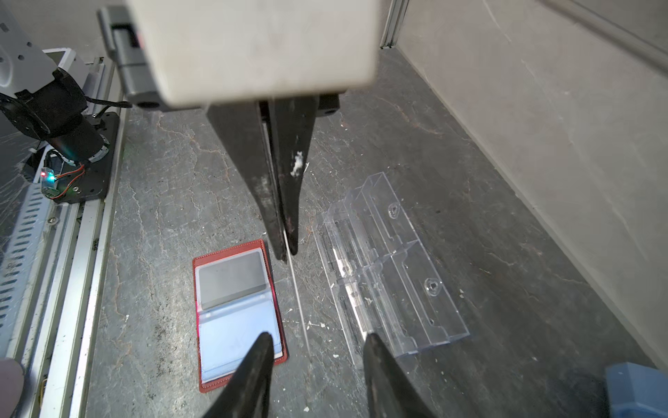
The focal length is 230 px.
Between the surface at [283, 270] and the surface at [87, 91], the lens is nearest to the surface at [283, 270].
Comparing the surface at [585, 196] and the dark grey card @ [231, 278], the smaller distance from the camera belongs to the dark grey card @ [231, 278].
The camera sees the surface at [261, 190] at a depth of 4.2 in.
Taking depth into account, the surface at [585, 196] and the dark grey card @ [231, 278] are 22.5 in apart.
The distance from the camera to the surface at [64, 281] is 12.9 in.
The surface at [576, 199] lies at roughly 15.5 in from the camera.
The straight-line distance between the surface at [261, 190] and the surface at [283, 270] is 10.4 in.
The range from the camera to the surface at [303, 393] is 11.0 in.
